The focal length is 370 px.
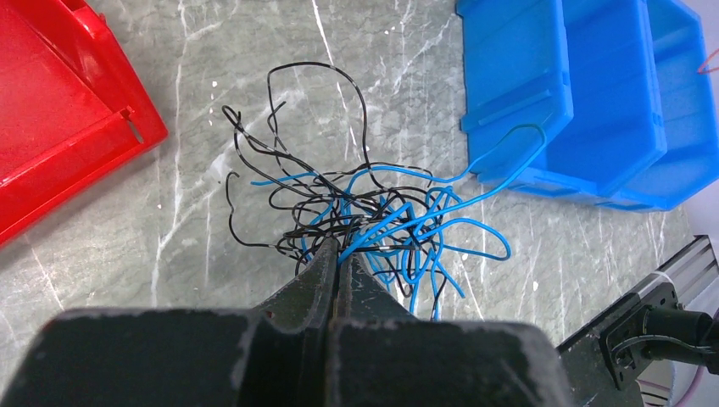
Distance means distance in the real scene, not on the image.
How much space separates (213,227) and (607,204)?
1.435ft

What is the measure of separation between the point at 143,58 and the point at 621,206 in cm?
52.6

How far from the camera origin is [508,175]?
1.073 feet

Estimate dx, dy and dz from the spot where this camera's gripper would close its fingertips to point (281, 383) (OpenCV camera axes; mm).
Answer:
(-4, 6, -101)

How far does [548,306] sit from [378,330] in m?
0.434

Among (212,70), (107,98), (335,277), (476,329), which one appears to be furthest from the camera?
(212,70)

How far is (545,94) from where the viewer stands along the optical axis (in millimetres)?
286

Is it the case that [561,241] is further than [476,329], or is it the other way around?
[561,241]

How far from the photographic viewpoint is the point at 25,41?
0.691 ft

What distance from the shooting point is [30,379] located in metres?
0.030

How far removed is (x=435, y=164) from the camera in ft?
1.155

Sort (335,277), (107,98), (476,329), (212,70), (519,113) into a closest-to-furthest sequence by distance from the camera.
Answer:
(476,329), (335,277), (107,98), (212,70), (519,113)

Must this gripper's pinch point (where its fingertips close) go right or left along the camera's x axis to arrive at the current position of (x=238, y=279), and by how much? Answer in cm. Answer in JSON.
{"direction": "left", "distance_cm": 7.6}

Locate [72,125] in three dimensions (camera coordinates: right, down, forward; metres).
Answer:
(-0.170, -0.047, 0.215)

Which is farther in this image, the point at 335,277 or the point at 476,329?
the point at 335,277

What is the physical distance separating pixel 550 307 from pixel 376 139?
0.273m

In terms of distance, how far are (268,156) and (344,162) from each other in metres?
0.064

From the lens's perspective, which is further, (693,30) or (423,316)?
(693,30)

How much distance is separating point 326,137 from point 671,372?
575 millimetres

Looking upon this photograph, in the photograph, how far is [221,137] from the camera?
25.8cm

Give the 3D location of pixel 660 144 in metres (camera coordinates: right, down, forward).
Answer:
(0.285, -0.058, 0.341)

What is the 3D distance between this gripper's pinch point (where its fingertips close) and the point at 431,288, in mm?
200

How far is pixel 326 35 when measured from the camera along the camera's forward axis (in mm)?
313

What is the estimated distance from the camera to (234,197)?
25.7 cm

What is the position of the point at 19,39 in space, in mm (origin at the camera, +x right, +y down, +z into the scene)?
(-195, -96, 209)

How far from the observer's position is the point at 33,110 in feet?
0.681

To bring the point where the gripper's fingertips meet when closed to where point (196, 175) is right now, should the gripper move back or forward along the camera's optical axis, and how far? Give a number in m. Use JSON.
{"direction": "forward", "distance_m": 0.097}
